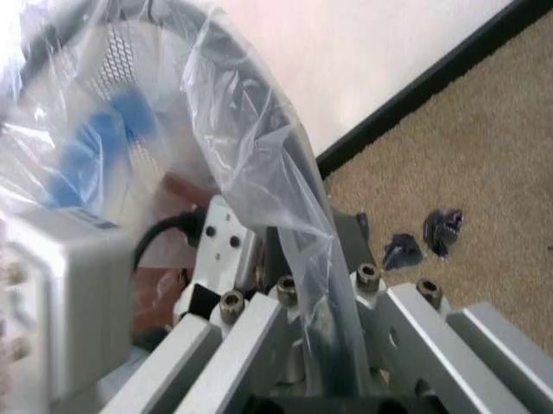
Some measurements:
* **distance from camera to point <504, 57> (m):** 0.454
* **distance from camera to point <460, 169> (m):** 0.444
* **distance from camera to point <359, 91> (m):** 0.479
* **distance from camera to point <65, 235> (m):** 0.095
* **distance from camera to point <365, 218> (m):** 0.512
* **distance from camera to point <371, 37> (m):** 0.421
